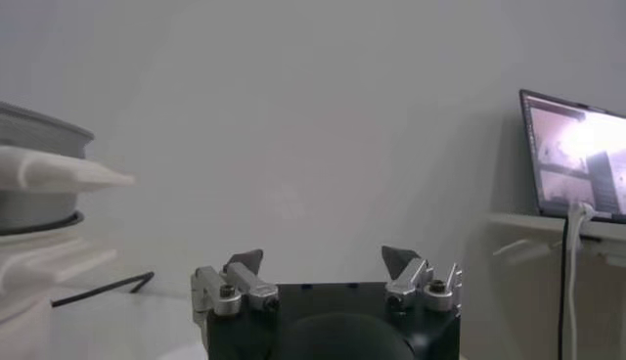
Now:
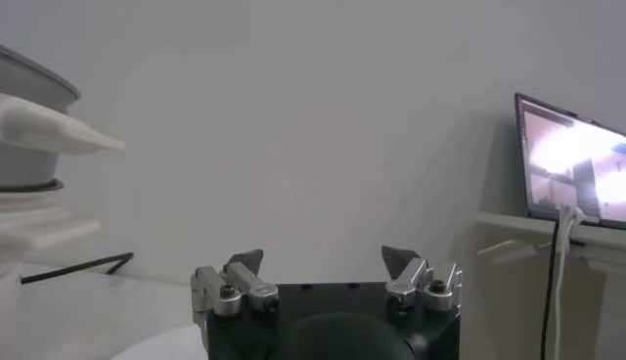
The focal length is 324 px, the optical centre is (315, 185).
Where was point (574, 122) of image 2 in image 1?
[586, 114]
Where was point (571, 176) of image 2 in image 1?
[586, 170]
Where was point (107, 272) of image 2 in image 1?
[131, 291]
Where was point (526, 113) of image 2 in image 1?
[533, 109]
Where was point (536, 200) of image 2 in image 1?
[548, 196]
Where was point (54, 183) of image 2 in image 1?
[75, 216]
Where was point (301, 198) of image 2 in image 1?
[310, 209]
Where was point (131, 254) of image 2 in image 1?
[152, 274]
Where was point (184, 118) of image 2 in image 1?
[194, 141]
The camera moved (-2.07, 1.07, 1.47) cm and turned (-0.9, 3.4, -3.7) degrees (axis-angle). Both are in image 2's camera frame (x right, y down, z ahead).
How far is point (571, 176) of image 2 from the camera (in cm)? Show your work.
Same point in image 1: (586, 170)
Lens distortion: small
With the camera's turn undone = (586, 170) rotated by (0.9, -3.4, 3.7) degrees = (555, 182)
Shift in x = 555 - 571 = -16 px
Pixels from centre = 555 - 315 = 240 px
Depth = (focal length * move right - pixels from centre * move ahead) / shift = (324 * (-2.07) - 240 * 1.47) / (-16) = (-670.68 - 352.8) / (-16) = -1023.48 / (-16) = 64.0 cm
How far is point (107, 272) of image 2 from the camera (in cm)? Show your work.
Same point in image 1: (131, 291)
Lens distortion: small
With the camera's turn undone = (131, 291) rotated by (0.9, -3.4, 3.7) degrees = (99, 276)
Shift in x = 99 - 107 = -8 px, too small to triangulate
Depth: about 47.7 cm
